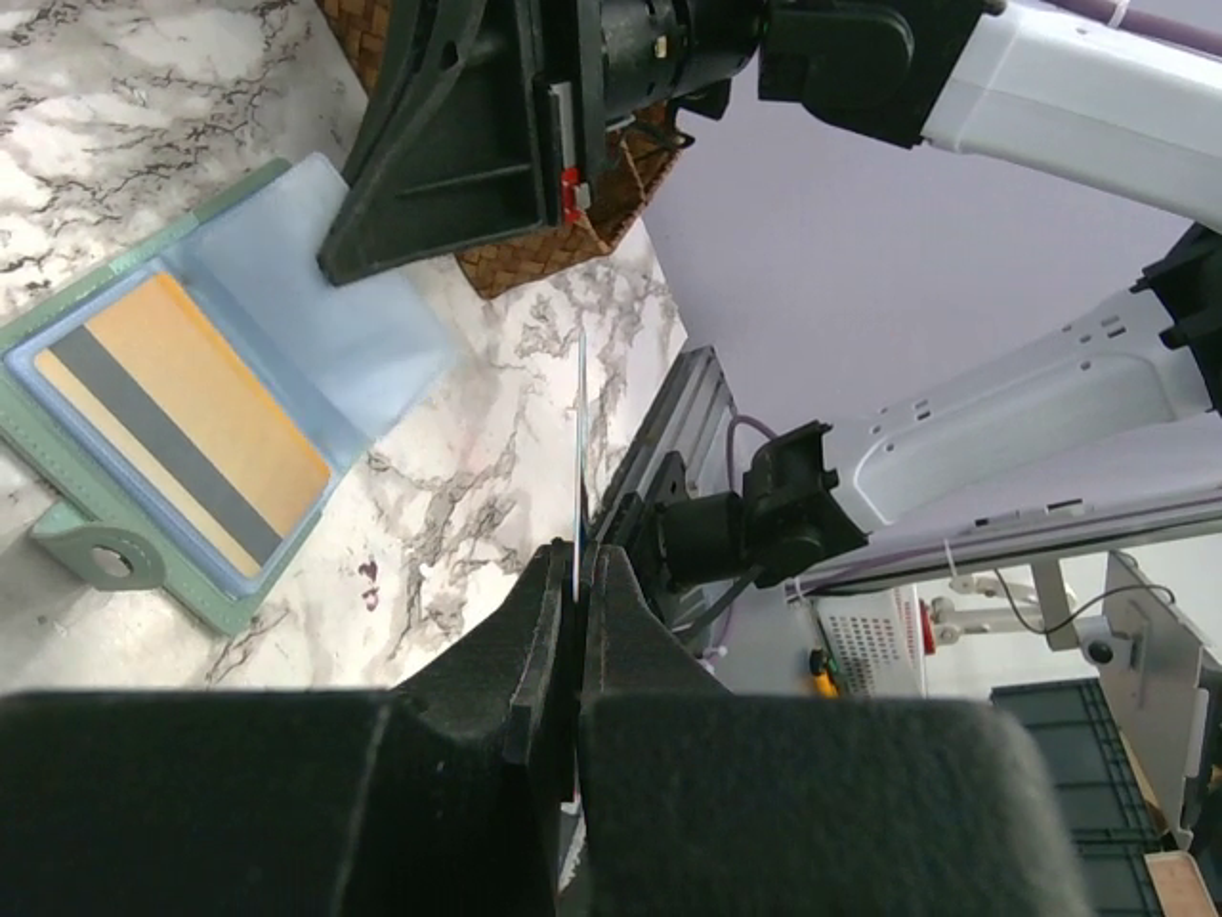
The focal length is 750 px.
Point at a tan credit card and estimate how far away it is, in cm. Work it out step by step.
Position in the image: (149, 373)
Edge pixels: (96, 316), (301, 521)
Span in the image = √((301 − 96)² + (521 − 316)²) = 290 px
True span ≈ 8.6 cm
Distance = focal length × true span / span in the image = 750 × 8.6 / 290 = 22.2 cm
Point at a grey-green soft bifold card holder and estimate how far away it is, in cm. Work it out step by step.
Position in the image: (197, 390)
Edge pixels: (35, 538), (406, 281)
Span in the image = √((406 − 35)² + (538 − 281)²) = 451 px
True span ≈ 14.7 cm
Distance = focal length × true span / span in the image = 750 × 14.7 / 451 = 24.4 cm
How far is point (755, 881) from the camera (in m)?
0.03
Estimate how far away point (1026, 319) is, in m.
0.70
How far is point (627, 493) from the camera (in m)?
0.53
